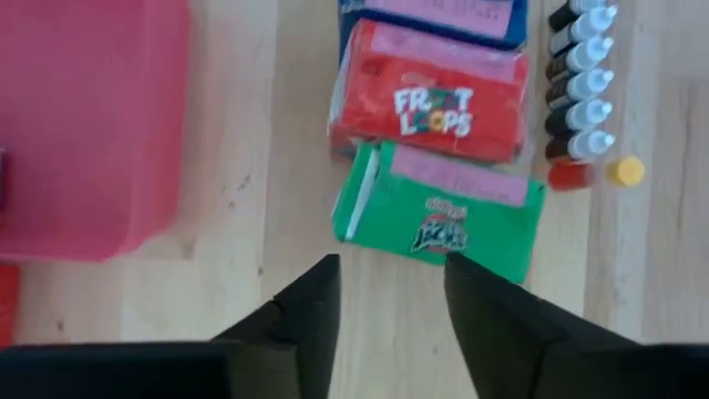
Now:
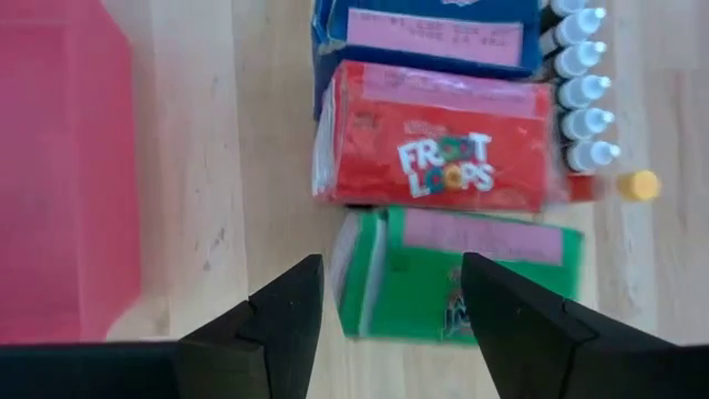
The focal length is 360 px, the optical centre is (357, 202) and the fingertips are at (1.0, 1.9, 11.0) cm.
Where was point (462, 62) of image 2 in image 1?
[457, 29]
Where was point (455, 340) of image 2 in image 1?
[423, 258]
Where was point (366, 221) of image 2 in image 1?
[362, 149]
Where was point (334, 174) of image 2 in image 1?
[341, 110]
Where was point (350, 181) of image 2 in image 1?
[353, 115]
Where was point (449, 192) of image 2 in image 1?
[432, 133]
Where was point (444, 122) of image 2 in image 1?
[436, 76]
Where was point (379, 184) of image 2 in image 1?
[375, 120]
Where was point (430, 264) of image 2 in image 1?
[412, 192]
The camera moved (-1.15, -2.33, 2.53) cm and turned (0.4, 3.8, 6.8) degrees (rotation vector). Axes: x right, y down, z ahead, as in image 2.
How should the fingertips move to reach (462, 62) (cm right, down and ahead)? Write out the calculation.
In image 1: (457, 29)
Lens distortion: small
Without the rotation = (457, 29) rotated by (-0.4, -3.8, -6.8) degrees = (411, 25)
Shift in x = 411 - 462 = -51 px
Pixels from centre = 411 - 357 = 54 px
Depth = (focal length * move right - pixels from centre * move ahead) / shift = (360 * (-1.15) - 54 * 2.53) / (-51) = (-414 - 136.62) / (-51) = -550.62 / (-51) = 10.8 cm
Right of the camera = (x - centre x) * depth / focal length = (462 - 357) * 10.8 / 360 = 3.1 cm
Down from the camera = (y - centre y) * depth / focal length = (62 - 202) * 10.8 / 360 = -4.2 cm
From the fingertips = (right, down, depth) - fingertips = (3.1, -4.2, 10.8) - (1.0, 1.9, 11.0) = (2.1, -6.1, -0.2) cm
Between the fingers? no
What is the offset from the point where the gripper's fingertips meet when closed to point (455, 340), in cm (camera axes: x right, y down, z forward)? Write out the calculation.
In image 1: (423, 258)
Lens distortion: small
Without the rotation = (423, 258) rotated by (-0.4, -3.8, -6.8) degrees = (405, 253)
Shift in y = 253 - 340 = -87 px
Pixels from centre = 253 - 202 = 51 px
Depth = (focal length * move down - pixels from centre * move ahead) / shift = (360 * (-2.33) - 51 * 2.53) / (-87) = (-838.8 - 129.03) / (-87) = -967.83 / (-87) = 11.1 cm
Right of the camera = (x - centre x) * depth / focal length = (455 - 357) * 11.1 / 360 = 3.0 cm
Down from the camera = (y - centre y) * depth / focal length = (340 - 202) * 11.1 / 360 = 4.3 cm
From the fingertips = (right, down, depth) - fingertips = (3.0, 4.3, 11.1) - (1.0, 1.9, 11.0) = (2.0, 2.4, 0.1) cm
Between the fingers? no
